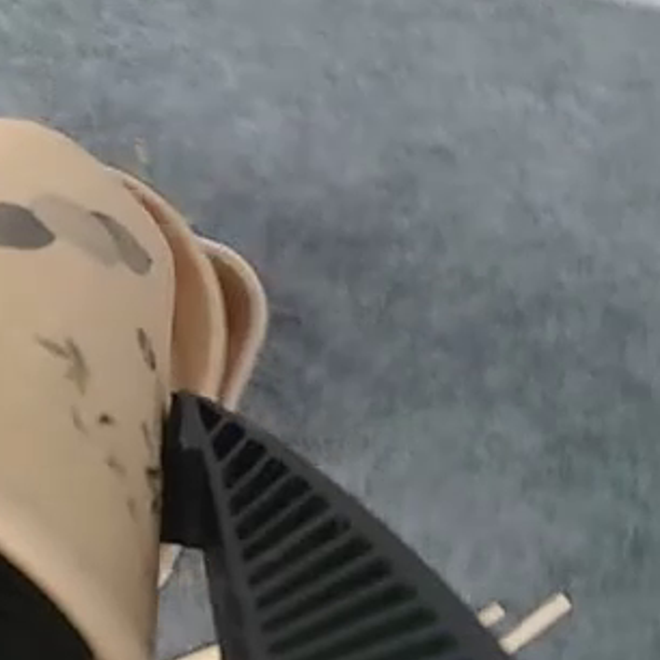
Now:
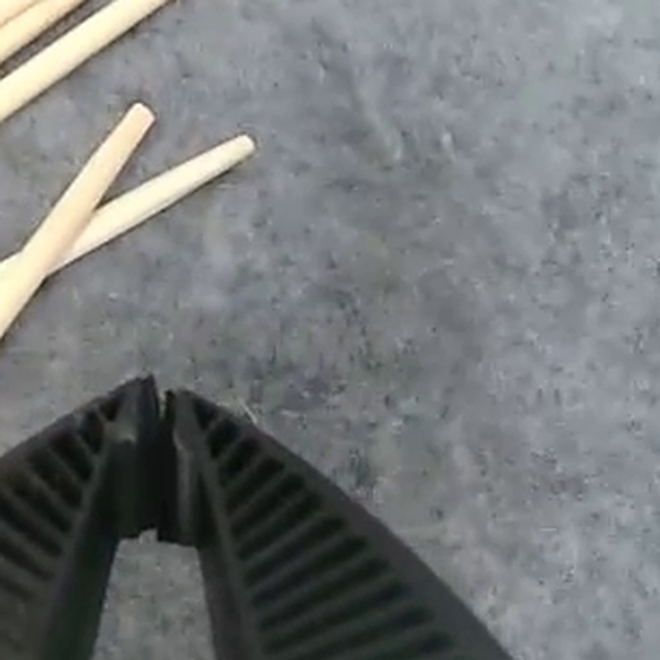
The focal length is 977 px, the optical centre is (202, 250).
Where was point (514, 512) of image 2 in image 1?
out of view
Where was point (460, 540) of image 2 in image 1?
out of view
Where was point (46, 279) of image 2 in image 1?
out of view
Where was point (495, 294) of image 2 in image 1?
out of view
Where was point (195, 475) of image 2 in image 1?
on the gripper
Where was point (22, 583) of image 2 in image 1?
on the gripper
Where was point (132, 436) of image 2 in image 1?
on the gripper
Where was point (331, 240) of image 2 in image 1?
out of view
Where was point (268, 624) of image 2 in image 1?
on the gripper
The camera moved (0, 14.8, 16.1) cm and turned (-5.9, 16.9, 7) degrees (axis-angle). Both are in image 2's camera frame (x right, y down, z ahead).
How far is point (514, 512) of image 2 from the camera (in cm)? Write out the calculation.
In image 1: out of view, so can't triangulate
Estimated depth ≈ 17.2 cm
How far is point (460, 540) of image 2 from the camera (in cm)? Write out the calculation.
In image 1: out of view, so can't triangulate
Estimated depth ≈ 16.8 cm
